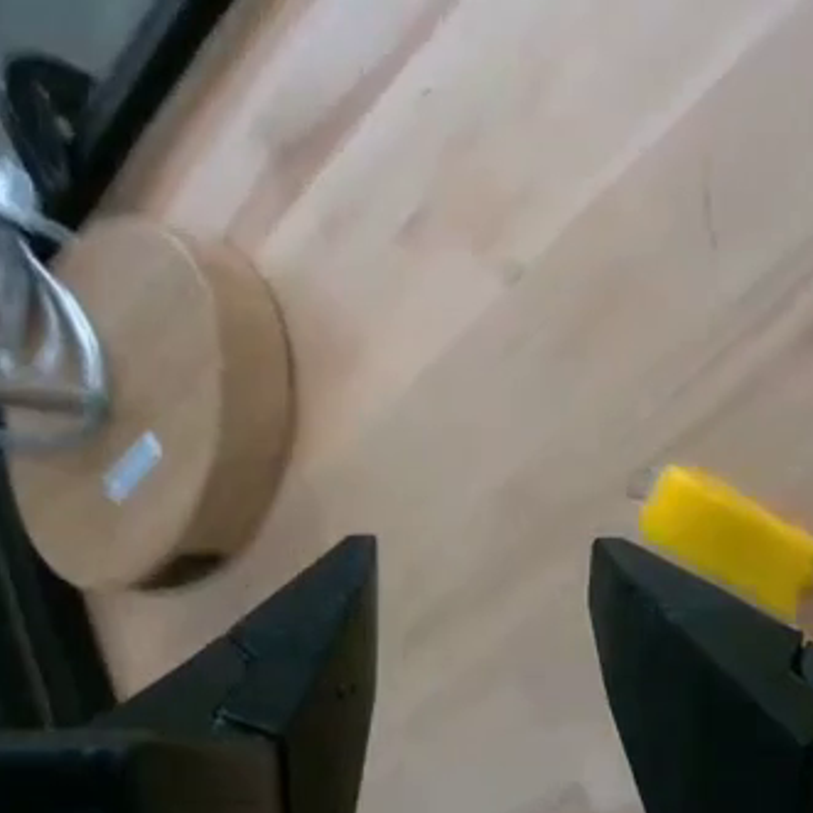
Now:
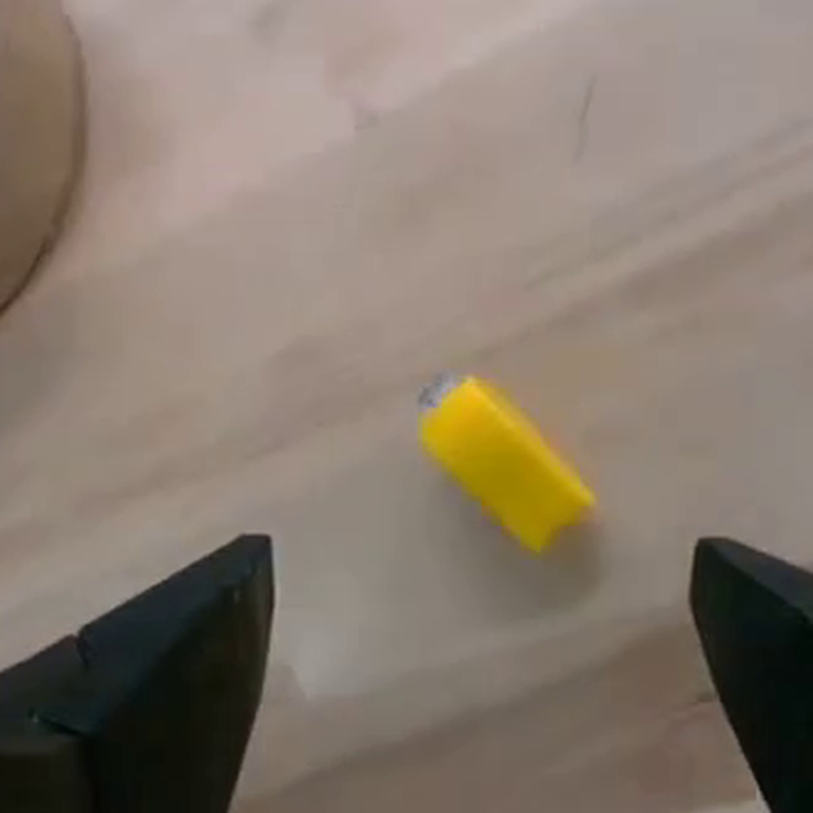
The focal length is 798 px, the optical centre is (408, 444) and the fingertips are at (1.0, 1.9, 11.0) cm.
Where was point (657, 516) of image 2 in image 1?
out of view
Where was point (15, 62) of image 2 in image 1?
[234, 328]
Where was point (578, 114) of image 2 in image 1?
[699, 210]
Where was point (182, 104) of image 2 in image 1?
[363, 315]
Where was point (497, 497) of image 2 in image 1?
[729, 569]
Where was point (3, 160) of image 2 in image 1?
[239, 405]
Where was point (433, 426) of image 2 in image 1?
[651, 516]
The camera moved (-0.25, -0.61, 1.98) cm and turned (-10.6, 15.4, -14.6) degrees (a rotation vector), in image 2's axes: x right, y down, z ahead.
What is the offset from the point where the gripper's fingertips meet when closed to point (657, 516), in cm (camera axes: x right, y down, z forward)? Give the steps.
Match in image 1: out of view, so can't triangulate
Estimated depth ≈ 17.6 cm
Right of the camera = (x − centre x) × depth ÷ focal length = (657 − 408) × 17.6 ÷ 798 = 5.5 cm
Down from the camera = (y − centre y) × depth ÷ focal length = (516 − 444) × 17.6 ÷ 798 = 1.6 cm
Offset = (right, down, depth) − fingertips = (5.5, 1.6, 17.6) − (1.0, 1.9, 11.0) = (4.5, -0.3, 6.6) cm
Between the fingers? no
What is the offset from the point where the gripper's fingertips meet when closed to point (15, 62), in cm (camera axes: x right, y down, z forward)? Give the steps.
Match in image 1: (234, 328)
Lens distortion: small, but the point shifts too little to triangulate reliably
Estimated depth ≈ 21.0 cm
Right of the camera ≈ -10.5 cm
Down from the camera ≈ -10.2 cm
Offset = (right, down, depth) − fingertips = (-10.5, -10.2, 21.0) − (1.0, 1.9, 11.0) = (-11.5, -12.1, 10.0) cm
Between the fingers? no
